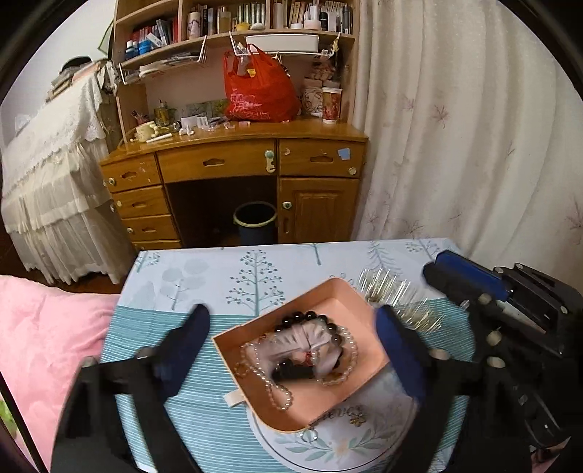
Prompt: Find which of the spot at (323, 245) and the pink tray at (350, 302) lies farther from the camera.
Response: spot at (323, 245)

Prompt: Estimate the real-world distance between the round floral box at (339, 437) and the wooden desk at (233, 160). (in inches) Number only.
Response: 33.8

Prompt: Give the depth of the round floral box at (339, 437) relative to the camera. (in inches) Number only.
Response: 6.8

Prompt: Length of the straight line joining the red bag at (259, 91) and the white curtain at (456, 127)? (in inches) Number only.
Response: 27.7

